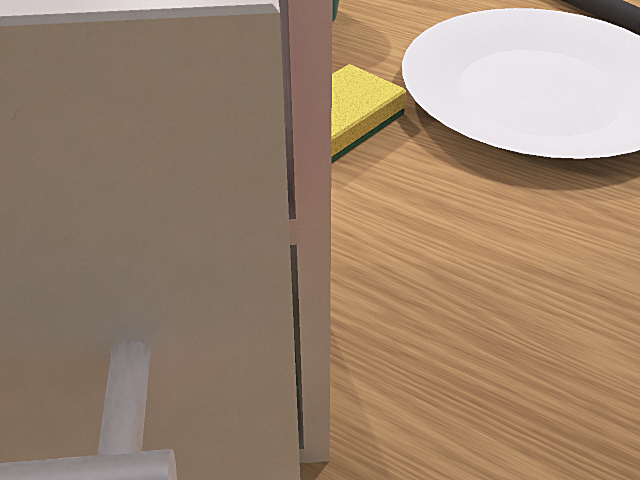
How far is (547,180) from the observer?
611 mm

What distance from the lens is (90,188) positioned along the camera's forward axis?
0.423 ft

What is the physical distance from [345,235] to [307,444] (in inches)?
7.48

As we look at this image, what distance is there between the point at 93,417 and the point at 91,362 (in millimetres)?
20

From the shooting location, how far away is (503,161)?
0.630 metres

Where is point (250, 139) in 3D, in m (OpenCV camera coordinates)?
(-0.011, -0.016, 0.125)

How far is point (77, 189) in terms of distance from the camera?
129 mm

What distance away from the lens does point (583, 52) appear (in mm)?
745

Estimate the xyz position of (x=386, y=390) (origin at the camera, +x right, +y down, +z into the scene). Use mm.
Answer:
(40, 91, 463)

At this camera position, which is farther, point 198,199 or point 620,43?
point 620,43

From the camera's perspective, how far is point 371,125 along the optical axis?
64.6cm

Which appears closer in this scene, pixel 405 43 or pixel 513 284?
pixel 513 284

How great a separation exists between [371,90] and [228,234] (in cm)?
54.2

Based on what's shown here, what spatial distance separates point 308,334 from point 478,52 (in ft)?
1.582

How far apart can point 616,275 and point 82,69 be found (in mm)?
487

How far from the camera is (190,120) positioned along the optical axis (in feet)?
0.399

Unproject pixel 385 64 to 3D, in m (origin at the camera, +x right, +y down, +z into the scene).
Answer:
(0.064, -0.170, 0.744)

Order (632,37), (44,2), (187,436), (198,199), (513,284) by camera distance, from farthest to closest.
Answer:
1. (632,37)
2. (513,284)
3. (187,436)
4. (198,199)
5. (44,2)

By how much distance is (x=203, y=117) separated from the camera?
0.121 metres

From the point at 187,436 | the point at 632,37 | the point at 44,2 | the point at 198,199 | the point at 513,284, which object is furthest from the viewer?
the point at 632,37

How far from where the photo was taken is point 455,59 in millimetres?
734

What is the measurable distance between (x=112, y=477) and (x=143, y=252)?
0.040m
